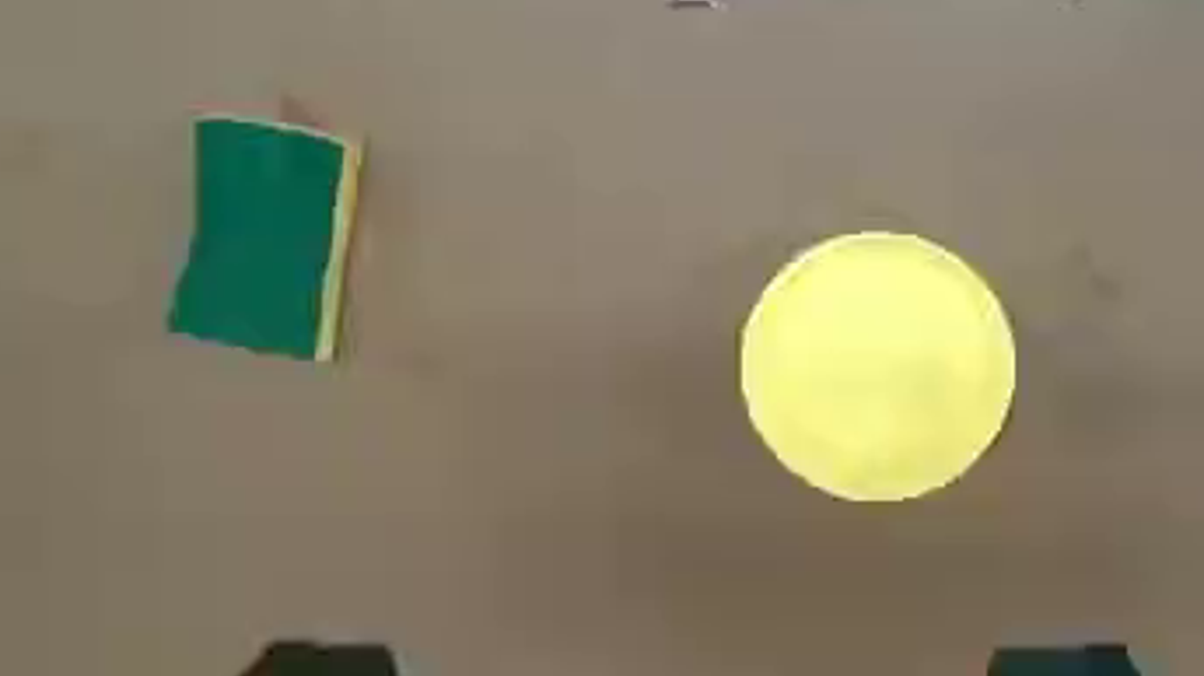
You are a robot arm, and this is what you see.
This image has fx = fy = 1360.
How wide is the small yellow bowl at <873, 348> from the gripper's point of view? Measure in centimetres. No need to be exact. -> It's about 12 centimetres across.
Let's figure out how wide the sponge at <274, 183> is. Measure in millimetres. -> I'd say 73 millimetres.
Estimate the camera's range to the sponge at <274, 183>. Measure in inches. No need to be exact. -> It's about 24 inches away.
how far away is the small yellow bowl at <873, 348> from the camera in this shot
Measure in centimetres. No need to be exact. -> 61 centimetres, roughly.
